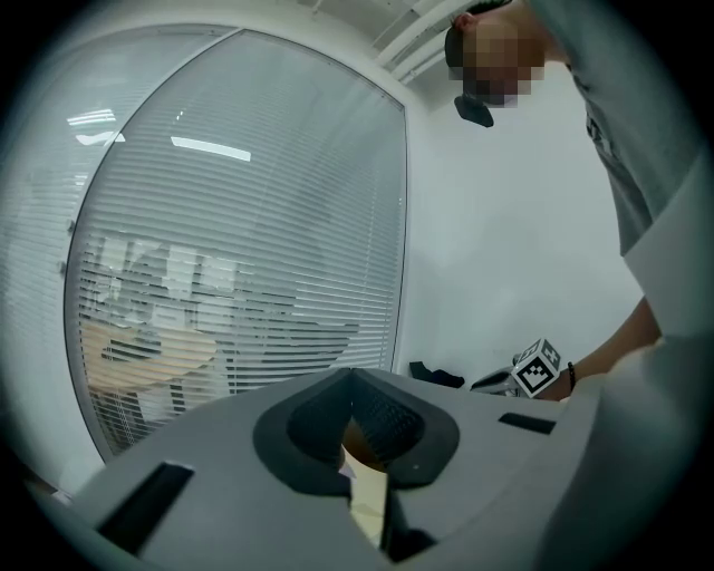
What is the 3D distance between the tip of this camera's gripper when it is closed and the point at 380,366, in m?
0.643

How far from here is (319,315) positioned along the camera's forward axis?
510mm

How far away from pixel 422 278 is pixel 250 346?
722 millimetres

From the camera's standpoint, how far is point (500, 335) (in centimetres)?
55.6

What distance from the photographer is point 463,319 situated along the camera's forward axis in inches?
25.58

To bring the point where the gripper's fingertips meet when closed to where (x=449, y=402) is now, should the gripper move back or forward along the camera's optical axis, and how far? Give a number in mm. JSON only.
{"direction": "back", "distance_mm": 47}

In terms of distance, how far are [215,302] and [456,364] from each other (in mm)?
896

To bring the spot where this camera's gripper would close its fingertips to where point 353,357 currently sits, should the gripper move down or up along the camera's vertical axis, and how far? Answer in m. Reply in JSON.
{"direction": "down", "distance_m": 0.204}

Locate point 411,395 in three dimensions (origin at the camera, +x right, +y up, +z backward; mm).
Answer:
(26, -52, -71)

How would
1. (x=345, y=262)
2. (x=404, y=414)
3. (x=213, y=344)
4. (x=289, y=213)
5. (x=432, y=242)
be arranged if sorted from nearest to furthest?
1. (x=404, y=414)
2. (x=213, y=344)
3. (x=289, y=213)
4. (x=345, y=262)
5. (x=432, y=242)

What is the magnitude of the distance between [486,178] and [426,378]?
0.968 metres

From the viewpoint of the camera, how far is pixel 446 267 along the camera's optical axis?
704mm

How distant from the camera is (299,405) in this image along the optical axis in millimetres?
62

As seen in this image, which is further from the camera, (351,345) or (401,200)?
(401,200)

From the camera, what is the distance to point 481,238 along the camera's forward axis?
62.1cm

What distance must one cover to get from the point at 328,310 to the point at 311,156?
0.528 m

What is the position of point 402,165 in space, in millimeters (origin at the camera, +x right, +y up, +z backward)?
(240, 654, -779)

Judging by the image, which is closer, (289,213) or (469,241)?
(289,213)

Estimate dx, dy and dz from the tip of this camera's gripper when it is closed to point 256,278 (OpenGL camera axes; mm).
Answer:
(-274, 75, -292)

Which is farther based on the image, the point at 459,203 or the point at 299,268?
the point at 459,203

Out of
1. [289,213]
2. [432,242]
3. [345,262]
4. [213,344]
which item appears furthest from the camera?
[432,242]

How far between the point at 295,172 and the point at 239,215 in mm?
223

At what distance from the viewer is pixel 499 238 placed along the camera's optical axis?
0.577 metres

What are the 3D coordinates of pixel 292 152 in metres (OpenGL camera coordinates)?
(-0.210, 0.436, -0.440)

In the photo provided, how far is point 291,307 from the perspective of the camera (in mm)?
459

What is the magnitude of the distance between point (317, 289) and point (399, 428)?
47.0 cm

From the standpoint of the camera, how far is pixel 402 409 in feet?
0.208
